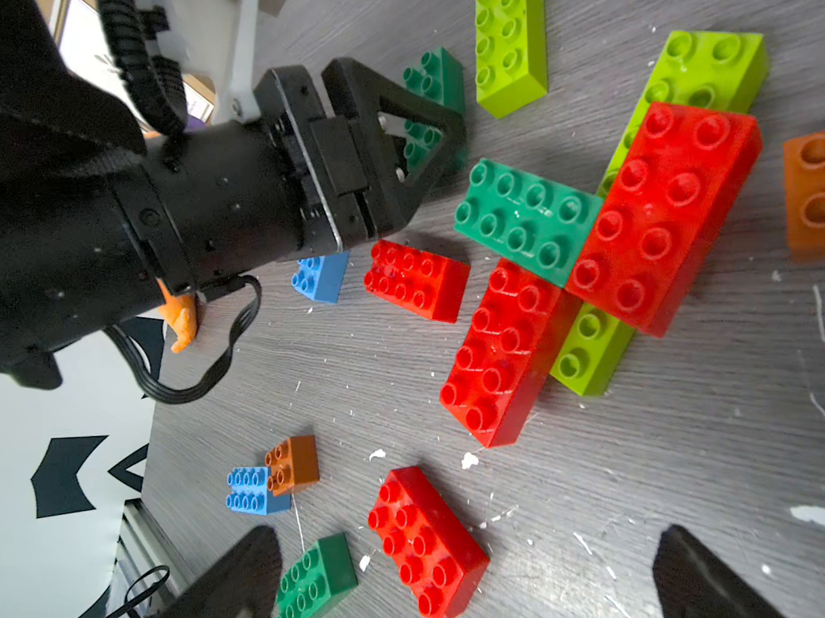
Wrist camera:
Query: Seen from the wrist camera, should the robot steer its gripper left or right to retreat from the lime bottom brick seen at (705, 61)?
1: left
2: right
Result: 1
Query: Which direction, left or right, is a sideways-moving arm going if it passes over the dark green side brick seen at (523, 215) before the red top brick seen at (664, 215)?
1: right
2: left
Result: 1
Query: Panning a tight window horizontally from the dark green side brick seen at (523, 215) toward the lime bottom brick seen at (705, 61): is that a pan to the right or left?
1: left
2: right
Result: 2
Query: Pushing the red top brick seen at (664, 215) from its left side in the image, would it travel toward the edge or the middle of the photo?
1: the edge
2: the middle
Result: 1
